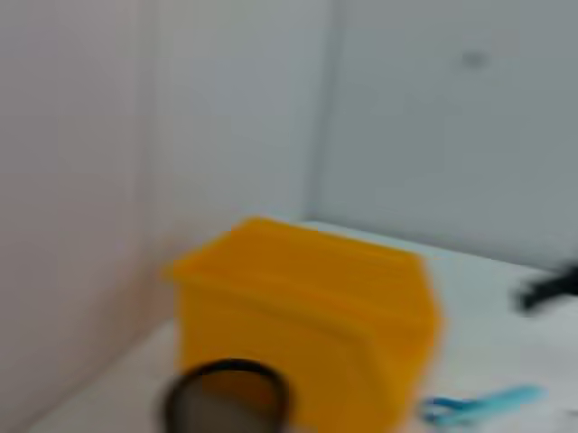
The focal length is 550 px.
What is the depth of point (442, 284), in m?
0.688
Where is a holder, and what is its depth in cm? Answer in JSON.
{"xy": [227, 407], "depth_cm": 37.7}
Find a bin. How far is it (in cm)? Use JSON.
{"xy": [307, 316], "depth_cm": 40.7}
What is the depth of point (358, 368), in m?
0.404
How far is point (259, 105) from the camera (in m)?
0.653
